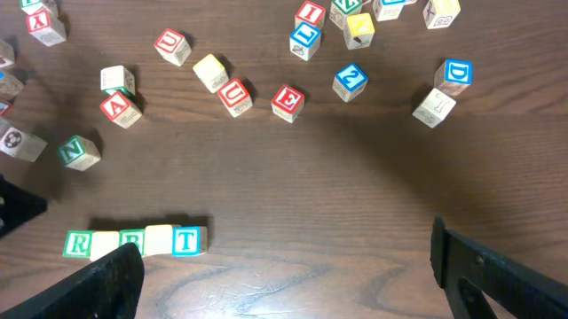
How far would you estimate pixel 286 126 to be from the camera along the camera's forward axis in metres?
0.368

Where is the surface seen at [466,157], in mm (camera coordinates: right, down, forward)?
(225, -1, 348)

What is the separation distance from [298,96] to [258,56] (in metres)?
0.098

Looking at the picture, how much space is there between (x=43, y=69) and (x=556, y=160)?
2.241ft

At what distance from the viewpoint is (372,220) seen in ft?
1.098

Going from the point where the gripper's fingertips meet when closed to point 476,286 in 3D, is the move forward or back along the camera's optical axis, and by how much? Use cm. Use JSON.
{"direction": "back", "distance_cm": 1.8}

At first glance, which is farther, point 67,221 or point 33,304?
point 67,221

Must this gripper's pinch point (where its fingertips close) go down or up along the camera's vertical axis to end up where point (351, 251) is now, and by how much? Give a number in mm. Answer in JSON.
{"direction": "down", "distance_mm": 71}

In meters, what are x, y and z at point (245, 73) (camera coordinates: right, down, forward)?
(-0.048, -0.114, 0.388)

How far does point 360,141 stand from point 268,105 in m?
0.126

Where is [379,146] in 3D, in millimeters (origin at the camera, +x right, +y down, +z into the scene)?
(121, -14, 356)

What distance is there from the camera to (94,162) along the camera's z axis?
365 mm

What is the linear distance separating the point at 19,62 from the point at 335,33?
1.482 ft

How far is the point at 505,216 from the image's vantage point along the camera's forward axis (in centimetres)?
32.9

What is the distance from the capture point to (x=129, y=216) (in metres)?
0.349

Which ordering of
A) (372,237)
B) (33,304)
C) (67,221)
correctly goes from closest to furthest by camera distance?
(33,304), (372,237), (67,221)

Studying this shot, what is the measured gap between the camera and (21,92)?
1.303 feet

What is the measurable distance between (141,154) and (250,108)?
0.498 feet

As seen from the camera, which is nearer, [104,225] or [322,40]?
[104,225]

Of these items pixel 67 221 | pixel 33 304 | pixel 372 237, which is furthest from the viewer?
pixel 67 221

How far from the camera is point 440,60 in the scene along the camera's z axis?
1.251 ft

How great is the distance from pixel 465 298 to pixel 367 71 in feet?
1.126

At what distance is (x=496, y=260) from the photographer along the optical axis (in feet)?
0.233

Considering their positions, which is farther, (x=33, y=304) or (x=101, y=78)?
(x=101, y=78)

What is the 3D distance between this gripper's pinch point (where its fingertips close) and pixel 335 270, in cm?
25.3

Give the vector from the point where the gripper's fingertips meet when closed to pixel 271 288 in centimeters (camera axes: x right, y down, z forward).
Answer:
(-1.1, 11.1, 22.7)

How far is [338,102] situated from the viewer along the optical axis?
37.3 cm
